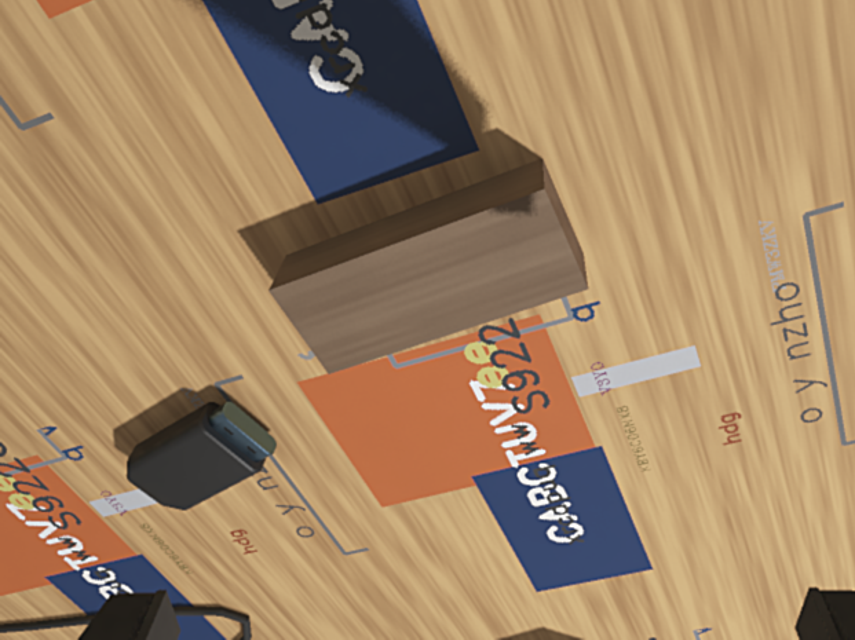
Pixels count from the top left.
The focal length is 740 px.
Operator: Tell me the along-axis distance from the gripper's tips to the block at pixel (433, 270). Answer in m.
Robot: Close to 0.076 meters.
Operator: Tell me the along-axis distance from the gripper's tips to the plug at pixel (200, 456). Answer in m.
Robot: Close to 0.085 meters.
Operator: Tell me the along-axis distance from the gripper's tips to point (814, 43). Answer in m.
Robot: Close to 0.088 meters.
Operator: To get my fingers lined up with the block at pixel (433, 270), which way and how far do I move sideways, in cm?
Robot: From here, 1.3 centimeters to the left.
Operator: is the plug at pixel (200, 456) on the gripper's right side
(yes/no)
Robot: no
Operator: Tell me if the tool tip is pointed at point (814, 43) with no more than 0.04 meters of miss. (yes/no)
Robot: no
